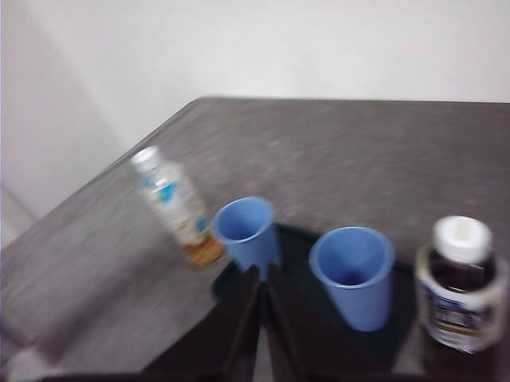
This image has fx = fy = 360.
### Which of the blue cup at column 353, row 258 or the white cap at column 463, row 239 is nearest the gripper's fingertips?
The white cap.

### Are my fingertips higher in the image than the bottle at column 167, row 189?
No.

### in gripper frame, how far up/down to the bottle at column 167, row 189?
Down by 98 millimetres.

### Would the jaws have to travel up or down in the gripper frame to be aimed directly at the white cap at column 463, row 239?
Down.

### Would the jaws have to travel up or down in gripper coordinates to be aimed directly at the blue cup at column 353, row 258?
Down.

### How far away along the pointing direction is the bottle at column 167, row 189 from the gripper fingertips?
338 millimetres.

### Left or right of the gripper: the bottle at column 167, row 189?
Left.

